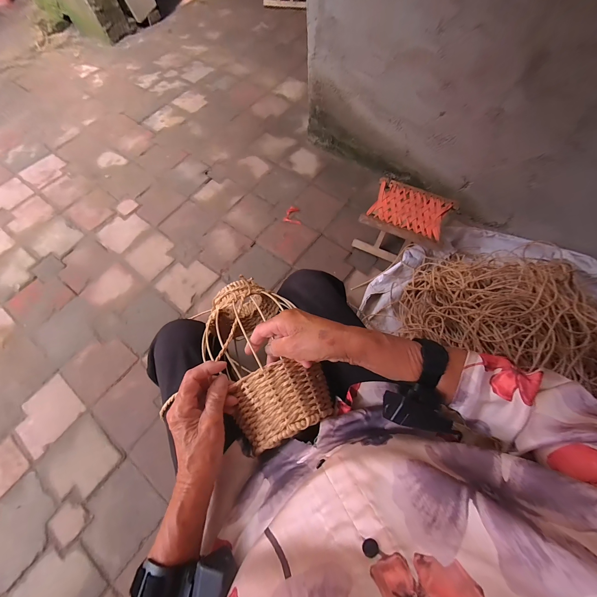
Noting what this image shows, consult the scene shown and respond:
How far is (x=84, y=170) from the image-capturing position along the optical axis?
1.32 metres

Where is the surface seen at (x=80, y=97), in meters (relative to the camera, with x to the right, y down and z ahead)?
(-1.297, -1.198, 1.548)

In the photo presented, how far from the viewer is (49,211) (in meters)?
1.22

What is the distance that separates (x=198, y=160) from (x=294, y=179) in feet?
1.65

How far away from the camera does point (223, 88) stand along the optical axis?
156.1 centimetres

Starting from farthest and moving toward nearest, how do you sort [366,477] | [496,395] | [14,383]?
[14,383]
[496,395]
[366,477]

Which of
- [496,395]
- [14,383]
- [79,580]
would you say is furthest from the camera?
[14,383]

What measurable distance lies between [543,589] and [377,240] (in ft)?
3.27

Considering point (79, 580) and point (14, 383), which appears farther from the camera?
point (14, 383)

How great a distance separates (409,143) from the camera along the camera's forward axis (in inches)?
41.36

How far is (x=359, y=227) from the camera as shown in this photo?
1.06m

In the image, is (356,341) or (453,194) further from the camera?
(453,194)

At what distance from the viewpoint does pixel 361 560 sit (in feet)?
0.63

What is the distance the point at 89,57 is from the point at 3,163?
3.224ft

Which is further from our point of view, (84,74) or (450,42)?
(84,74)

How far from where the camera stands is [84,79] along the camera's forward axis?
161.6 cm

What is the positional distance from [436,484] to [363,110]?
1.25 metres

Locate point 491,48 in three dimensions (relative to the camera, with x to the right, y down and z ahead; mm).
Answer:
(524, -677, 705)

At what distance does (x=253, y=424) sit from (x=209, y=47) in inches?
93.16

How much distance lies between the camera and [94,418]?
83.9cm

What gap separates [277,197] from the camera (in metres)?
1.21

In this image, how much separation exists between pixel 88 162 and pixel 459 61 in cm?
165.1

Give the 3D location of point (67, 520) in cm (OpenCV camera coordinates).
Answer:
(-65.2, 62.7, 73.6)
